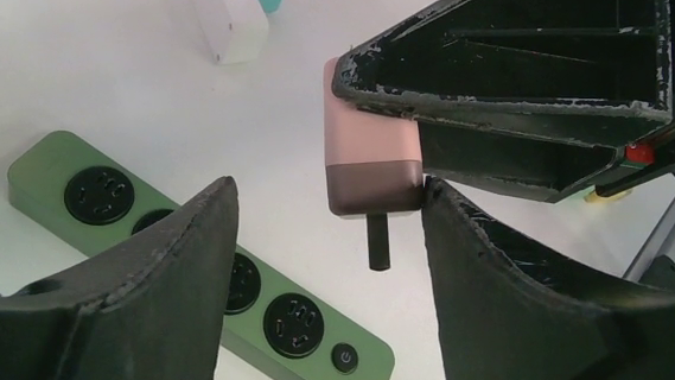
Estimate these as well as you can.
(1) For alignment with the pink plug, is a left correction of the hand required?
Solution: no
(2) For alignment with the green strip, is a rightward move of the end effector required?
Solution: no
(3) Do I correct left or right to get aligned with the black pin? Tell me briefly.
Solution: Right!
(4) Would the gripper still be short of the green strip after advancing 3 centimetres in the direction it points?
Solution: yes
